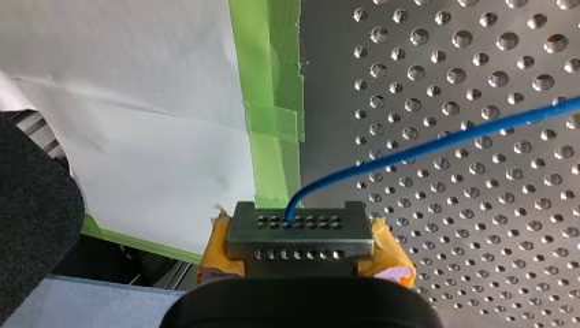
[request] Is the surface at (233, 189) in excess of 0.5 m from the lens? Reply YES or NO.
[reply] NO
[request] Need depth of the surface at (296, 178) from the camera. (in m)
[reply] 0.314 m
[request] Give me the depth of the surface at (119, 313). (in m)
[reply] 0.492 m
